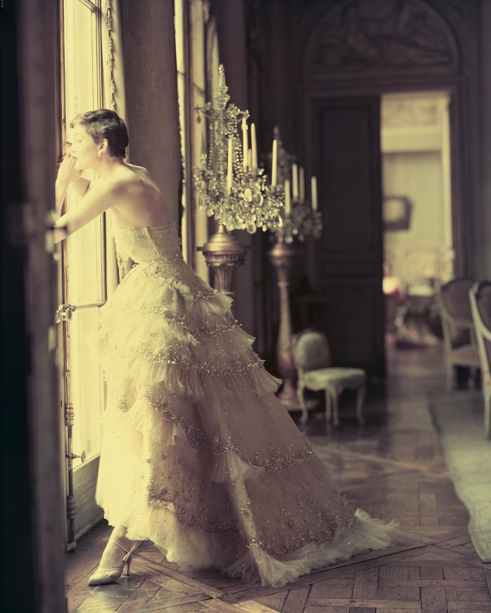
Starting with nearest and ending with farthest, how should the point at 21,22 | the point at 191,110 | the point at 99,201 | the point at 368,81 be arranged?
the point at 21,22 → the point at 99,201 → the point at 191,110 → the point at 368,81

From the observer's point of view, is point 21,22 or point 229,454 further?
point 229,454

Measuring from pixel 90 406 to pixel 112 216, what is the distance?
114cm

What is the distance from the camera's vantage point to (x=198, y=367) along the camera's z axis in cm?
278

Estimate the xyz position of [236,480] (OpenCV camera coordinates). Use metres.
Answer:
(-0.03, 0.62, 2.76)

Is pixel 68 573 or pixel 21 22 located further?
pixel 68 573

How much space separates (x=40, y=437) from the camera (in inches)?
69.5

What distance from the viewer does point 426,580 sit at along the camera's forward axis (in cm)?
271

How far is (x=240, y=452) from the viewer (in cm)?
280

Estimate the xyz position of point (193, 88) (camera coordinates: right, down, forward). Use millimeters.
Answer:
(-344, -1428, 5098)

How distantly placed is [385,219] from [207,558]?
11.6 m

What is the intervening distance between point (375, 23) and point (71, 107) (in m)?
5.07

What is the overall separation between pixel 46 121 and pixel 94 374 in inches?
78.2

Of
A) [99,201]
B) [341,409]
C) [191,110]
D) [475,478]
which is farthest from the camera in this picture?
[341,409]

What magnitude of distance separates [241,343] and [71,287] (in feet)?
2.81

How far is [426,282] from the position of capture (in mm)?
12445

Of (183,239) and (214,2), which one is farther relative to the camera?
(214,2)

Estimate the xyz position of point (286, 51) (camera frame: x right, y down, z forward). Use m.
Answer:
(0.40, -2.49, 7.58)

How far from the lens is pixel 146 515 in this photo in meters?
2.62

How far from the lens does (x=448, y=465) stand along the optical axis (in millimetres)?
4352

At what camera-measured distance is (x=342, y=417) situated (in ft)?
19.1

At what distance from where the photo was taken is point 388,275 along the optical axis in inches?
531

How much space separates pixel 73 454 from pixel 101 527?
48 cm
